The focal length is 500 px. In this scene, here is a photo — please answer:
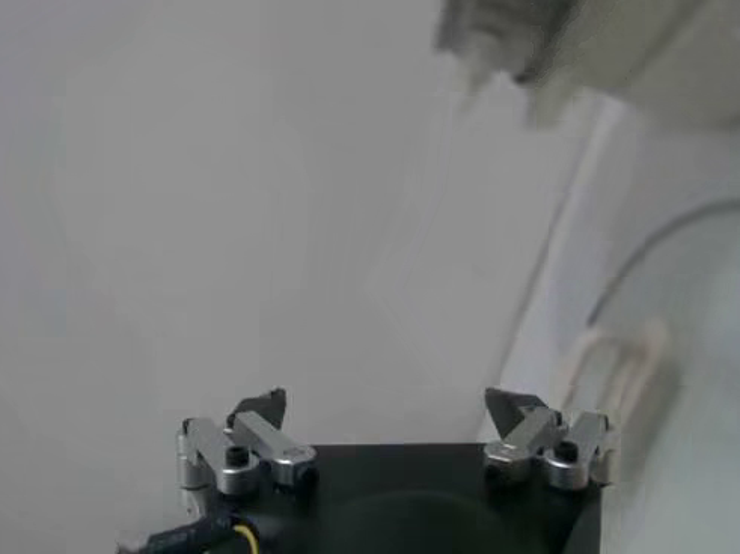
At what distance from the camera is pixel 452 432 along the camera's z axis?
72.6 centimetres

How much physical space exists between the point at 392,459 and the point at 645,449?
24.6cm

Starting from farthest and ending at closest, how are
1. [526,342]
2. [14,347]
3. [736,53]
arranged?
1. [14,347]
2. [526,342]
3. [736,53]

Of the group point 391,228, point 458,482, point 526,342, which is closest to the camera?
point 458,482

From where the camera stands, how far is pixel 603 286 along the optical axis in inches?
18.51

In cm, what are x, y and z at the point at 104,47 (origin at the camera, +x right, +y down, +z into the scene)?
(-36.4, -31.5, 66.9)

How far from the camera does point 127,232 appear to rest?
70.8cm

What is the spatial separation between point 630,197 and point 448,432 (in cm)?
41.6

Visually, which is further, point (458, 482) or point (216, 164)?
point (216, 164)

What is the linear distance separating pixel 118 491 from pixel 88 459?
0.070 m

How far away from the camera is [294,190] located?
683 millimetres

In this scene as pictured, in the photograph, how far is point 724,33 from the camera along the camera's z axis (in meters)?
0.270

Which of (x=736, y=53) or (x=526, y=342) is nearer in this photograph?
(x=736, y=53)

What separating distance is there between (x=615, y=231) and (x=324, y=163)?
1.220ft

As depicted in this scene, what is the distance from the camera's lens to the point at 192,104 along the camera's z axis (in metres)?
0.672

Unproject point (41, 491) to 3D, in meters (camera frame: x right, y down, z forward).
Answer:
(-0.535, 0.349, 0.784)

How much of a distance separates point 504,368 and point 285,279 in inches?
12.94

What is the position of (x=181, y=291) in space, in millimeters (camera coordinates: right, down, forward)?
(-275, 21, 717)

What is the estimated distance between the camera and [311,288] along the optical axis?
27.72 inches

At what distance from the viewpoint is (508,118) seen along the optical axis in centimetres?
65.0

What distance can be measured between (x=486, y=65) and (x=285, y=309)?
468 millimetres

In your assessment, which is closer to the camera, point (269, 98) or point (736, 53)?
point (736, 53)

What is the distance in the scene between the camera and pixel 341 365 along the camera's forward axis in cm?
72.0
